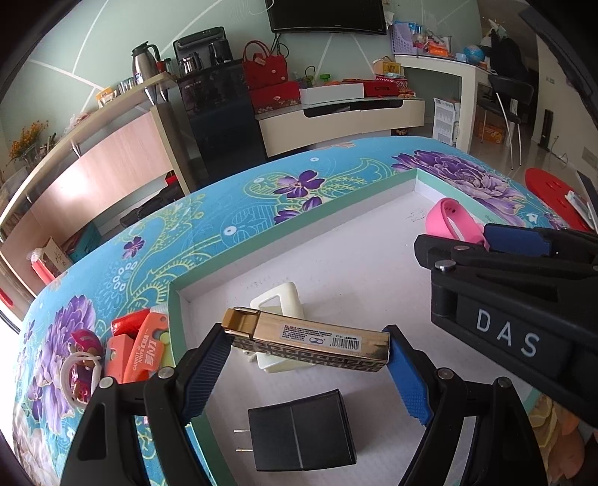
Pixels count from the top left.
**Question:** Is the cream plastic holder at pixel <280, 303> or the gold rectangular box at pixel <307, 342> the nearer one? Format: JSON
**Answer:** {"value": "gold rectangular box"}

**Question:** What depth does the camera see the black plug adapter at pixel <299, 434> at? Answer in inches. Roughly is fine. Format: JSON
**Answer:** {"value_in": 4}

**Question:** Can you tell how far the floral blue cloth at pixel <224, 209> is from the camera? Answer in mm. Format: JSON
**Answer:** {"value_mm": 274}

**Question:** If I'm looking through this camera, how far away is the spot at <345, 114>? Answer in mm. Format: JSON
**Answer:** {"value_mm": 1161}

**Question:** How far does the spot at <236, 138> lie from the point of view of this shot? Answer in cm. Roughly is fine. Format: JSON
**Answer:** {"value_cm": 101}

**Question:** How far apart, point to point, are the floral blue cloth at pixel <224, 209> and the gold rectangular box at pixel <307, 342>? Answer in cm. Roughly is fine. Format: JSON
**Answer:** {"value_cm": 23}

